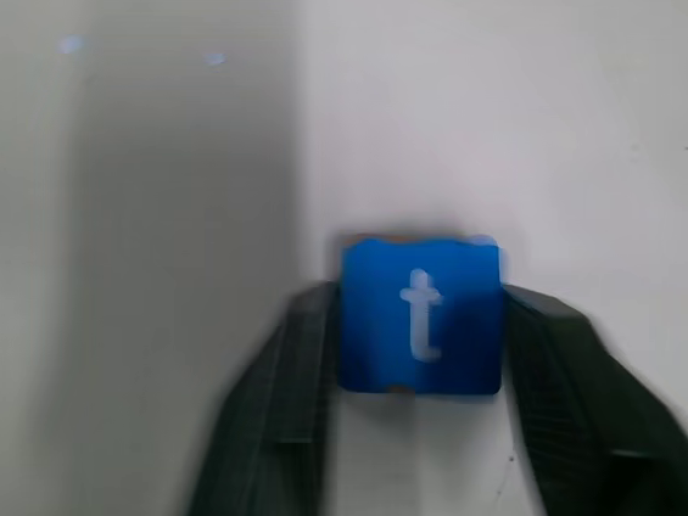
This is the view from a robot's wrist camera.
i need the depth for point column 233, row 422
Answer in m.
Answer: 0.062
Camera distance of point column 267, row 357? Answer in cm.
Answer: 7.1
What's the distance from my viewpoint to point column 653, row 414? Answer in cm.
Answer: 6.5
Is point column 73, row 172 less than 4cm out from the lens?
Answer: No.
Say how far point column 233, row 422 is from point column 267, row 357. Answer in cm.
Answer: 1.1
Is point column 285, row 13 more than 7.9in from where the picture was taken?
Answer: No.
